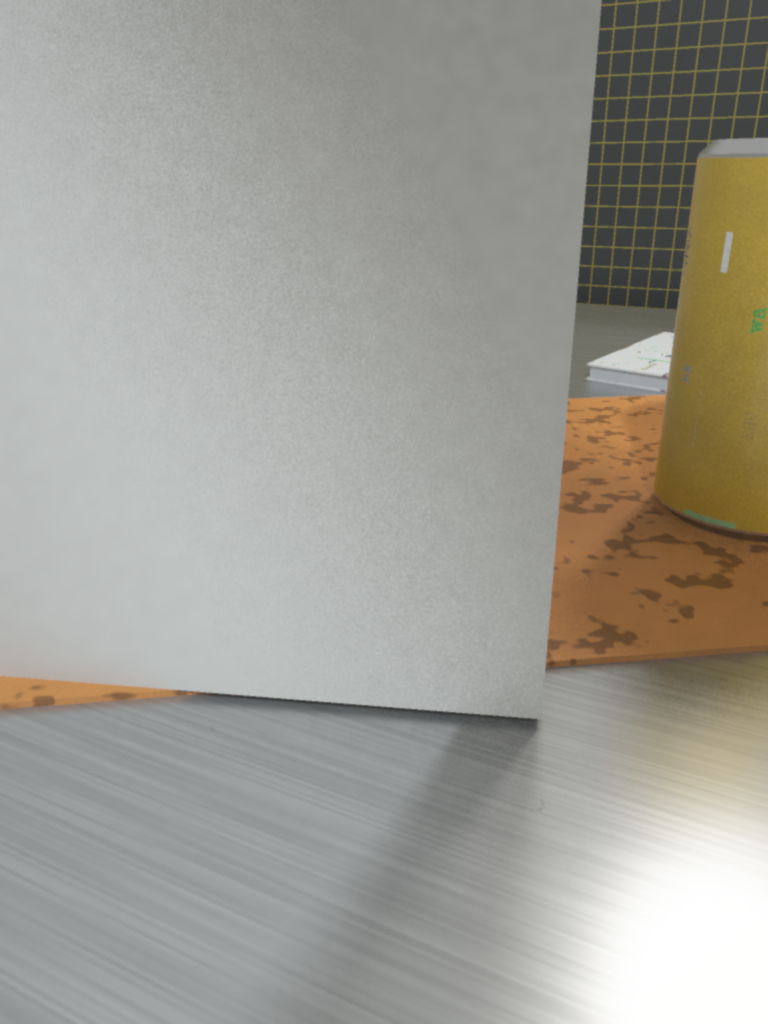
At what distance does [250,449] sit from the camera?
0.554 feet

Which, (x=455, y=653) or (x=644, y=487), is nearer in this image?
(x=455, y=653)

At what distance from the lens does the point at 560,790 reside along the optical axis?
16.7cm

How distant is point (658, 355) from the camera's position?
19.29 inches

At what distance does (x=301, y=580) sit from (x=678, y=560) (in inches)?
5.36

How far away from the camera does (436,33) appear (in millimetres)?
134

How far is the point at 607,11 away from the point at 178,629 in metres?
0.707

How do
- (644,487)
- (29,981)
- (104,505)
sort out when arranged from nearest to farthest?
(29,981) → (104,505) → (644,487)

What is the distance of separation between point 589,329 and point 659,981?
0.542 m

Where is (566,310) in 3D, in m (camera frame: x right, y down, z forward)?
(0.033, -0.037, 0.149)

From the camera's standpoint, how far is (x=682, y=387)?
27.0 cm

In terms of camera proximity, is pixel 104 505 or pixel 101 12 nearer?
pixel 101 12

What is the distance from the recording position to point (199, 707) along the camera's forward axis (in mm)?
193

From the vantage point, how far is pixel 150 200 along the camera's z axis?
0.498 ft

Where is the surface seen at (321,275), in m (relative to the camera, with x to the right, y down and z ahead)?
(-0.012, -0.044, 0.153)

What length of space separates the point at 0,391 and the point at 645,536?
201mm

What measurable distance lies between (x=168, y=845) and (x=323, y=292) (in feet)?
0.357

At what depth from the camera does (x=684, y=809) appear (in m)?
0.162

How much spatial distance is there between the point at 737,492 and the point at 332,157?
7.08 inches

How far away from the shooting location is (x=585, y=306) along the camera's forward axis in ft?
2.327

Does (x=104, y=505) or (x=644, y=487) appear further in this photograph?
(x=644, y=487)

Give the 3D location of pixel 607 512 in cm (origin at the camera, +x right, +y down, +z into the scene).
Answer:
(8.1, 0.0, 29.3)

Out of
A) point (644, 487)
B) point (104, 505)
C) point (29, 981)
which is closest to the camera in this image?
point (29, 981)
